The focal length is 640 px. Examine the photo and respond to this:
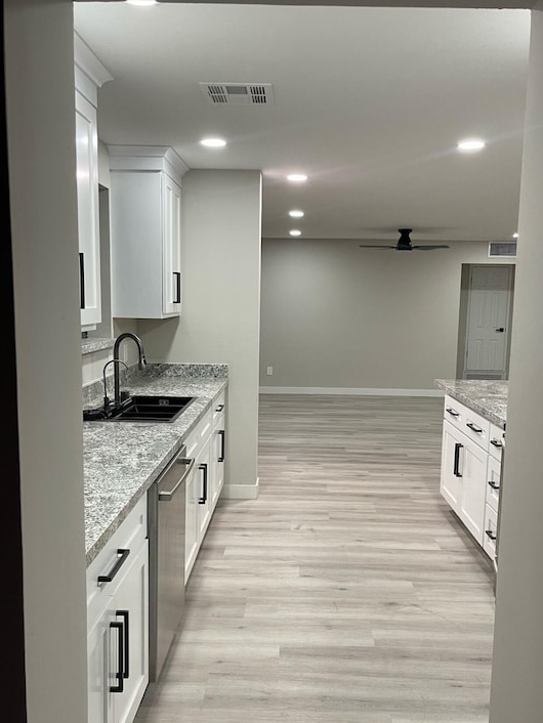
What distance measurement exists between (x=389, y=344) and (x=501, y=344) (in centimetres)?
186

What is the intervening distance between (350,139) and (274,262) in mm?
6486

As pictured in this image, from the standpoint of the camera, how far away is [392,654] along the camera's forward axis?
8.91 feet

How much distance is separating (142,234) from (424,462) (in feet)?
11.6

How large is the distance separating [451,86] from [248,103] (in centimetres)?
88

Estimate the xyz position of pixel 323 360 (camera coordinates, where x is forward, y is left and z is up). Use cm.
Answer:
(1016, -82, 1)

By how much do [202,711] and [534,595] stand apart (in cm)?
163

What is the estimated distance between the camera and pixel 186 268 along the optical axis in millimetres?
4708

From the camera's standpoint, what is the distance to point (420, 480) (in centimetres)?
546

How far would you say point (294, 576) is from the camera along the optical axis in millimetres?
3519

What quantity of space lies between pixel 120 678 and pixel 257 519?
2.66 m

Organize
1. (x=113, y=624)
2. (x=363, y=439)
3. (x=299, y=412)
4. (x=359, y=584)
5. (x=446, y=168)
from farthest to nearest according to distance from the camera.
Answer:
(x=299, y=412)
(x=363, y=439)
(x=446, y=168)
(x=359, y=584)
(x=113, y=624)

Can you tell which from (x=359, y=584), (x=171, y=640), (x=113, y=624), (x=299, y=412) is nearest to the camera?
(x=113, y=624)

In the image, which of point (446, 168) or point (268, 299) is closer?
point (446, 168)

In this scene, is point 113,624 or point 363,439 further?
point 363,439

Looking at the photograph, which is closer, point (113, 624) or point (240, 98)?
point (113, 624)

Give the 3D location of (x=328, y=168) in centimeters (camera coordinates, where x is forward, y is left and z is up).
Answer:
(438, -38, 130)

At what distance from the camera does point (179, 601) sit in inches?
108

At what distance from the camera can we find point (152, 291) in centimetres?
409

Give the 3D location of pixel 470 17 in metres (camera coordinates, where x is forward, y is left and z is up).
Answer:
(2.02, -0.62, 1.06)

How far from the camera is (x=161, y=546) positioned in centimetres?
233

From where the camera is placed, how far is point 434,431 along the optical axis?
7.57 m

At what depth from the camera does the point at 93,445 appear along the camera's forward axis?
8.59ft
